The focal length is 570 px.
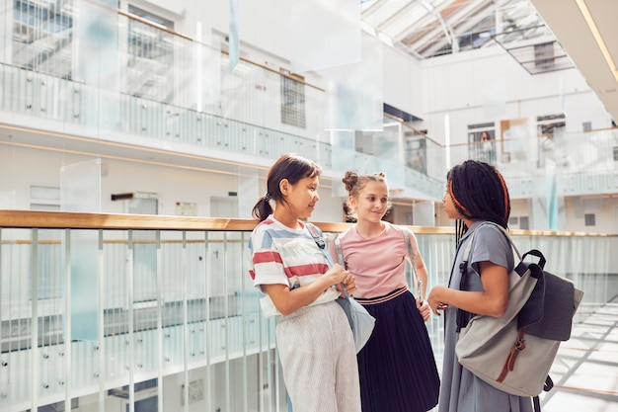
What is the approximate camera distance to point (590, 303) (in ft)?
26.8

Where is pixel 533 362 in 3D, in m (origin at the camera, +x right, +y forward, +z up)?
(0.65, 1.67, -0.45)

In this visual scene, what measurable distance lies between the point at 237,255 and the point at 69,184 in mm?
1713

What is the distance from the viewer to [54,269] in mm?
2330

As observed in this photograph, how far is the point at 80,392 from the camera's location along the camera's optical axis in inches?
111

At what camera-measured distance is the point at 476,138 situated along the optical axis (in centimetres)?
2009

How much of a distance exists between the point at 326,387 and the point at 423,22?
739 inches

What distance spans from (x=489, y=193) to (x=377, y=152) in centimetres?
1199

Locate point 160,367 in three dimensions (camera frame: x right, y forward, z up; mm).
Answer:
(-482, 1864, -522)

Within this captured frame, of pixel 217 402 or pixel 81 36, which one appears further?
pixel 81 36

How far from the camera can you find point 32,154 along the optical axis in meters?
8.70

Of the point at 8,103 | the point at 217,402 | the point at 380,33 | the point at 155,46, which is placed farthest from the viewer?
the point at 380,33

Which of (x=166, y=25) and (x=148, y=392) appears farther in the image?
(x=166, y=25)

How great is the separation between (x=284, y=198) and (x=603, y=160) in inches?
653

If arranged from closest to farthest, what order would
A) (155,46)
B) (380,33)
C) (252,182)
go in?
(252,182)
(155,46)
(380,33)

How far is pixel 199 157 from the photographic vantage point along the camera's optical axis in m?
10.6

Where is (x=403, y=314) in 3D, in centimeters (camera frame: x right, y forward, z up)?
(37, 226, -43)

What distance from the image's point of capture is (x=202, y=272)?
2445mm

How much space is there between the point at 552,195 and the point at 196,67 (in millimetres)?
6840

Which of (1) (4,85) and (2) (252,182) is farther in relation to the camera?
(1) (4,85)

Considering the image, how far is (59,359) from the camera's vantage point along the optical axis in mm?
3850

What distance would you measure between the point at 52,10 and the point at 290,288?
7.87 m

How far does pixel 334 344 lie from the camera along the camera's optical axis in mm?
1721
